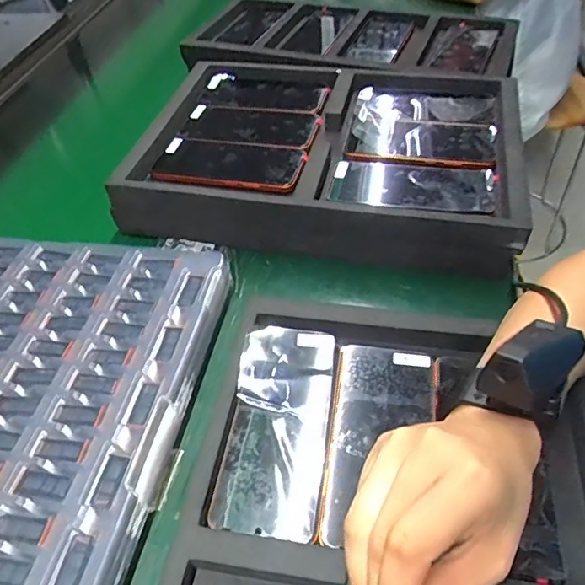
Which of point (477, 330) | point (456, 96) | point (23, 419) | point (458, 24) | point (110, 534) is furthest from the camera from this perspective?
point (458, 24)

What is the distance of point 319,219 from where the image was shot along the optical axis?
20.33 inches

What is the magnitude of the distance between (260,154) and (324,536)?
41.1 centimetres

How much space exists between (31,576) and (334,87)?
0.641 metres

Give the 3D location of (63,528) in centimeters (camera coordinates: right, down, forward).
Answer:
(-14.9, 15.4, 33.4)

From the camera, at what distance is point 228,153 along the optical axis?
1.987ft

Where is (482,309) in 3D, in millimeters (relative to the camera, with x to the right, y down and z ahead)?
(186, 17, 503)

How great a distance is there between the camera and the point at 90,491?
352mm

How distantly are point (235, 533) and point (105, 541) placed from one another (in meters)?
0.084

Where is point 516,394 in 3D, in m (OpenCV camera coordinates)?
(0.117, 0.053, 0.267)

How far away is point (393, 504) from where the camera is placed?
227 millimetres

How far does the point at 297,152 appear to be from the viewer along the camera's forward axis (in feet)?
1.961

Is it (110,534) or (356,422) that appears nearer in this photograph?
(110,534)

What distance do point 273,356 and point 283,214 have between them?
0.169 m

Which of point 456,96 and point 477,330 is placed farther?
point 456,96

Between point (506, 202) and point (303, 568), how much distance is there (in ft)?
1.248

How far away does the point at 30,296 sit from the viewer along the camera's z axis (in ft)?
1.609

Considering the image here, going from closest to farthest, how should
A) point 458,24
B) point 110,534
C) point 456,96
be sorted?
point 110,534, point 456,96, point 458,24

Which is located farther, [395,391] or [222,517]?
[395,391]

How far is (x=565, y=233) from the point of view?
155.4 centimetres

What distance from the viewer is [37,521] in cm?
34.2

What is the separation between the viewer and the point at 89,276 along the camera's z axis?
0.501m

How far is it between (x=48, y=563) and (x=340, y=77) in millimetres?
640
